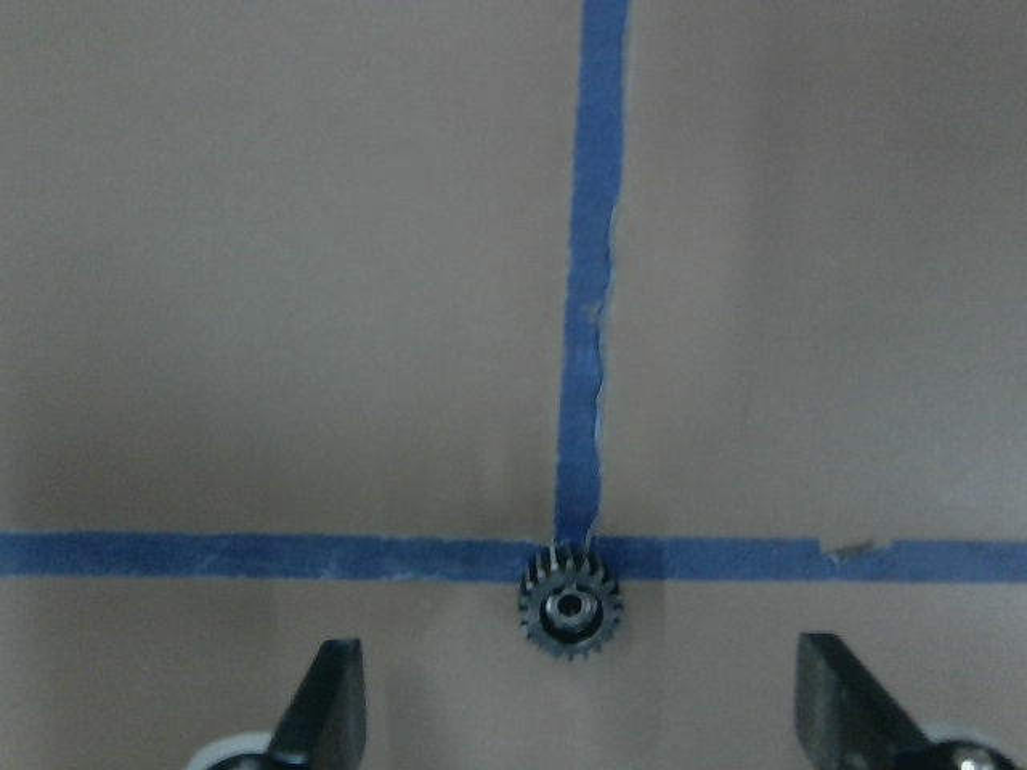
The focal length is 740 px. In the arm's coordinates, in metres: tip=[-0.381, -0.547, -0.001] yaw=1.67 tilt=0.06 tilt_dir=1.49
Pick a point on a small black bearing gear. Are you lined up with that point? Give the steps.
Small black bearing gear: at (572, 605)
Spot straight below the gripper: (575, 654)
Gap right in the picture: about -0.001 m
Gap up in the picture: about 0.010 m
Picture right, in the arm's axes = (cos(yaw), sin(yaw)) = (cos(1.67), sin(1.67)) = (-0.099, 0.995)
Picture up, in the arm's axes = (-sin(yaw), cos(yaw)) = (-0.995, -0.099)
Move = gap right * picture right + gap up * picture up = -0.001 * (-0.099, 0.995) + 0.010 * (-0.995, -0.099) = (-0.010, -0.002) m
New position = tip + move = (-0.381, -0.547) + (-0.010, -0.002) = (-0.391, -0.549) m
Length of the move = sqrt((-0.010)^2 + (-0.002)^2) = 0.010 m
Lined up (within 0.02 m)? 0.010 < 0.02, so yes
